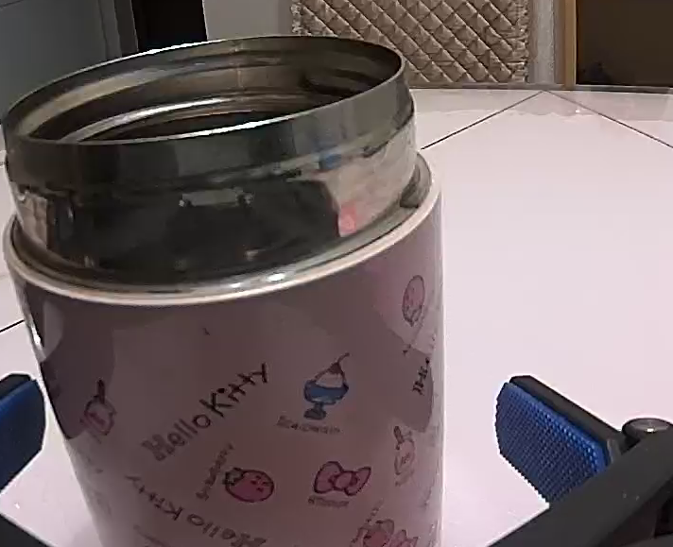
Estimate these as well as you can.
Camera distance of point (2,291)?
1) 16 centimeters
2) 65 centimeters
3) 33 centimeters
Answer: 3) 33 centimeters
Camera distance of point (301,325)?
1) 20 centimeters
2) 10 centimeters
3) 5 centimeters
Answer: 2) 10 centimeters
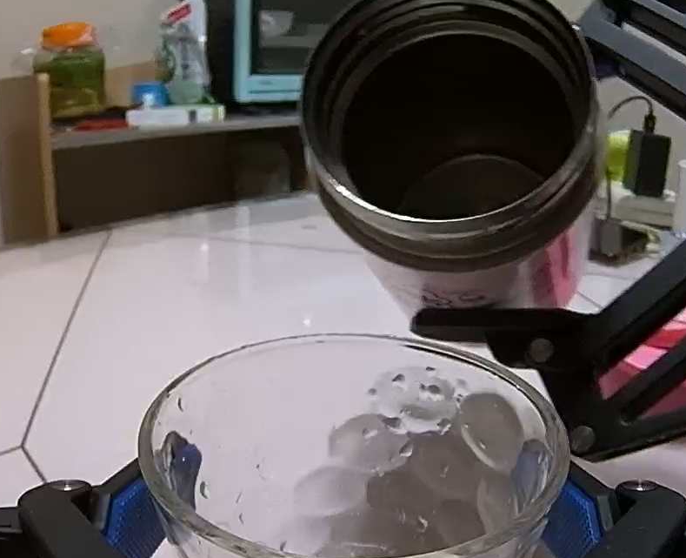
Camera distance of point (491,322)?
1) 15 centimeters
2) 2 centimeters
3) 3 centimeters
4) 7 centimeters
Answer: 1) 15 centimeters
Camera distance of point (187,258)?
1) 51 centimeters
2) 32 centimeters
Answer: 1) 51 centimeters
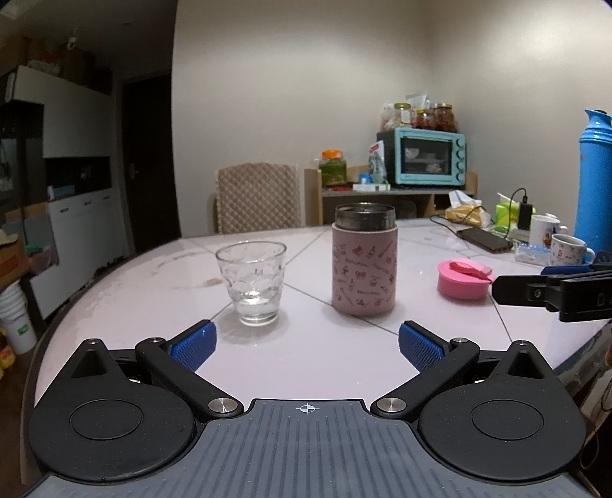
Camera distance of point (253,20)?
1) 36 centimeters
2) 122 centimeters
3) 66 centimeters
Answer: 2) 122 centimeters
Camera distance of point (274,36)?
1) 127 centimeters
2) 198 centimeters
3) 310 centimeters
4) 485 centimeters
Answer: 1) 127 centimeters
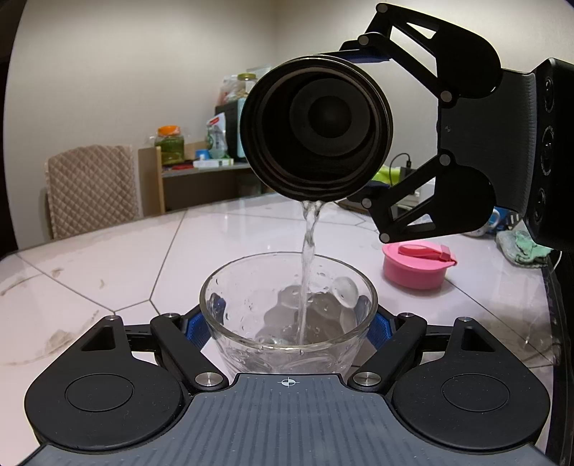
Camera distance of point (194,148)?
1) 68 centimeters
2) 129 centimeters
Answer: 2) 129 centimeters
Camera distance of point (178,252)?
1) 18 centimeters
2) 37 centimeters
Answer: 2) 37 centimeters
